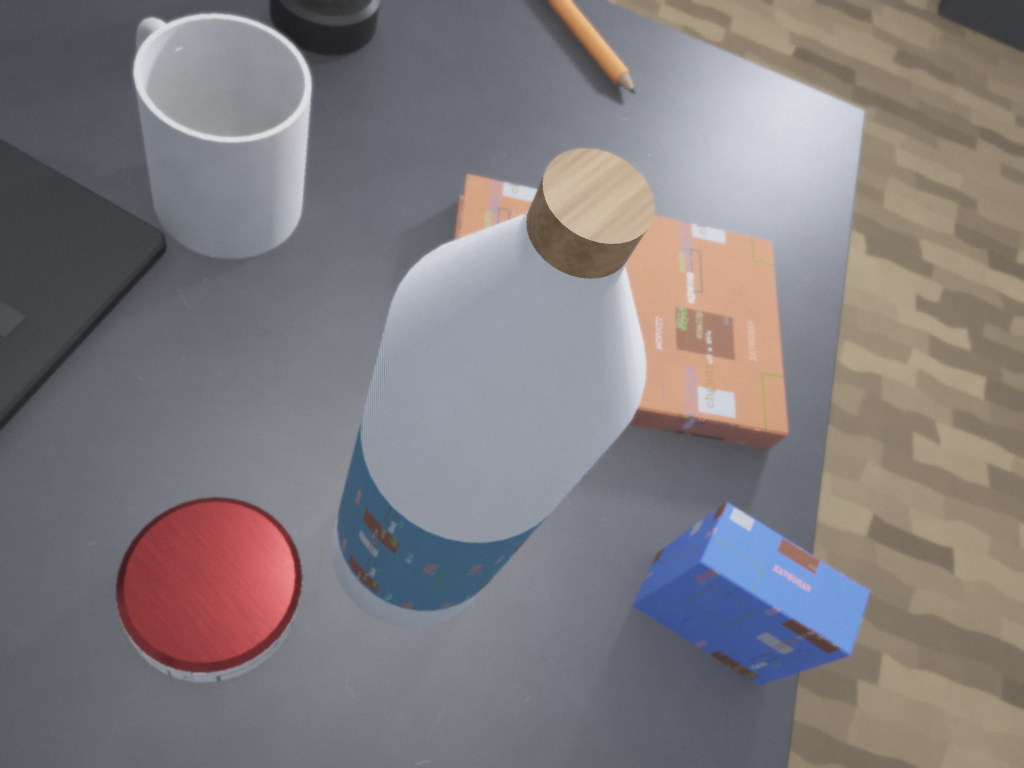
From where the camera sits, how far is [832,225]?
692mm

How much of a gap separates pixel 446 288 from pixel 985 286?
158.1 centimetres

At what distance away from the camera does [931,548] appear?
131.7 centimetres

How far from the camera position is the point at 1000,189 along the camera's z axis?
172.1cm

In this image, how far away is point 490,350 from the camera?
257 millimetres

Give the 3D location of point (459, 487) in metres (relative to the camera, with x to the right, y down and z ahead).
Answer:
(-0.017, 0.034, 0.299)

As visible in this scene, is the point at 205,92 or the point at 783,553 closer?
the point at 783,553

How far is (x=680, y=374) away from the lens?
0.565 metres

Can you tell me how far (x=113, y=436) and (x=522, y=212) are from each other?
282mm

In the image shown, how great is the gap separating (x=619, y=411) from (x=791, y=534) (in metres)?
0.322

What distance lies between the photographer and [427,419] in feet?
0.904

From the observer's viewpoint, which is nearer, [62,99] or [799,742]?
[62,99]

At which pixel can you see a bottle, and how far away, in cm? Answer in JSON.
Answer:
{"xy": [494, 393], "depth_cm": 26.3}

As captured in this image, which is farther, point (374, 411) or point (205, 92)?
point (205, 92)

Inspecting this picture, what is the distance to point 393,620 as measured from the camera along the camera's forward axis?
0.467m

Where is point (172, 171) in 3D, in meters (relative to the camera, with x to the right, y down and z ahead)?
(-0.183, -0.114, 0.488)

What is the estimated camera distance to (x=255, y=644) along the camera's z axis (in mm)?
422

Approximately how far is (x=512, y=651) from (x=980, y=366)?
1.291 meters

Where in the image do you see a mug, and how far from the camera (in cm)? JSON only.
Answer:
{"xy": [223, 99], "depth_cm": 54.8}
